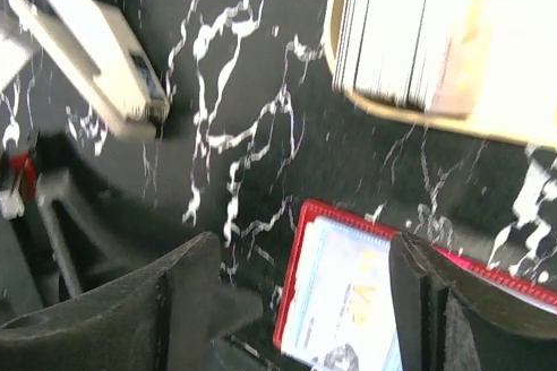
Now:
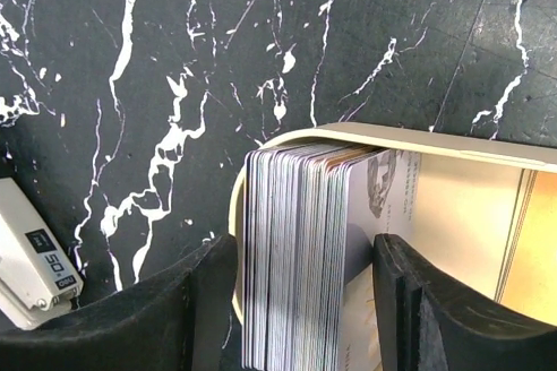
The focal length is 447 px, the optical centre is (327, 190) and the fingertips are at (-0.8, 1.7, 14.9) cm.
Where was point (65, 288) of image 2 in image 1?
[156, 100]
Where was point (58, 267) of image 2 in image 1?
[152, 83]
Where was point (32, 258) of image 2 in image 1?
[132, 69]
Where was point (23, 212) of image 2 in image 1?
[127, 35]
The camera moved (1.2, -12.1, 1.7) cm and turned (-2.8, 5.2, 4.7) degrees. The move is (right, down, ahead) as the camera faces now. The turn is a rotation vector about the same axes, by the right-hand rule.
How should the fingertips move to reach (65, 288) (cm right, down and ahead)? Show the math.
Same point in image 1: (156, 100)
Lens distortion: small
With the camera's turn undone = (156, 100) rotated by (2.8, -5.2, -4.7) degrees = (97, 90)
Disparity in y = 90 - 288 = -198 px
Pixels from centre = 90 - 190 = -100 px
Depth = (focal length * move down - pixels from centre * move ahead) / disparity = (447 * (-12.1) - (-100) * 1.7) / (-198) = (-5408.7 - (-170)) / (-198) = -5238.7 / (-198) = 26.5 cm
Right of the camera ≈ -15.8 cm
Down from the camera ≈ 5.9 cm
From the fingertips = (right, down, depth) - fingertips = (-15.8, 5.9, 26.5) - (-0.8, 1.7, 14.9) = (-15.0, 4.2, 11.6) cm
Between the fingers? no
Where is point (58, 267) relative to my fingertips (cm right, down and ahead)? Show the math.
Same point in image 1: (152, 83)
Lens distortion: small
With the camera's turn undone = (152, 83) rotated by (2.8, -5.2, -4.7) degrees = (91, 72)
Disparity in y = 72 - 267 = -195 px
Pixels from centre = 72 - 190 = -118 px
Depth = (focal length * move down - pixels from centre * move ahead) / disparity = (447 * (-12.1) - (-118) * 1.7) / (-195) = (-5408.7 - (-200.6)) / (-195) = -5208.1 / (-195) = 26.7 cm
Right of the camera ≈ -16.3 cm
Down from the camera ≈ 4.6 cm
From the fingertips = (right, down, depth) - fingertips = (-16.3, 4.6, 26.7) - (-0.8, 1.7, 14.9) = (-15.5, 2.9, 11.8) cm
Between the fingers? no
